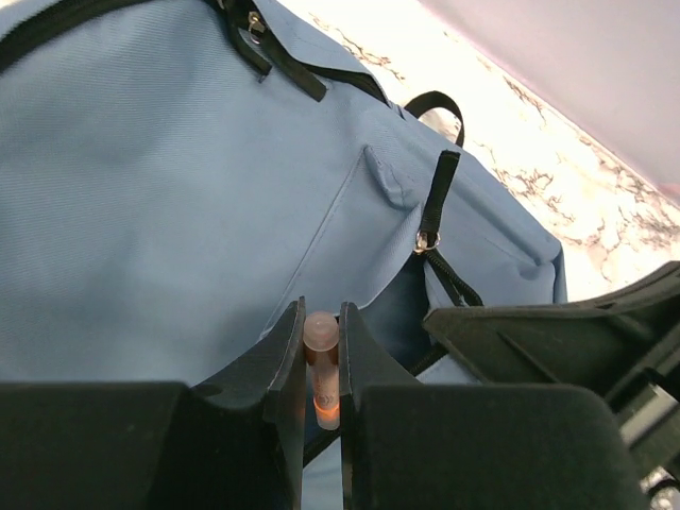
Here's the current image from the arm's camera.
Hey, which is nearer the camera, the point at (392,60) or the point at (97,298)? The point at (97,298)
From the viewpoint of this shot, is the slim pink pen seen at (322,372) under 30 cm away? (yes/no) Yes
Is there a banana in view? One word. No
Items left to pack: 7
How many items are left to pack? 7 items
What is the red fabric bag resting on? The bag is blue; it's on a marbled surface.
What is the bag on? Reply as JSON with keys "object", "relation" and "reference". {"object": "bag", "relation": "on", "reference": "marble-patterned surface"}
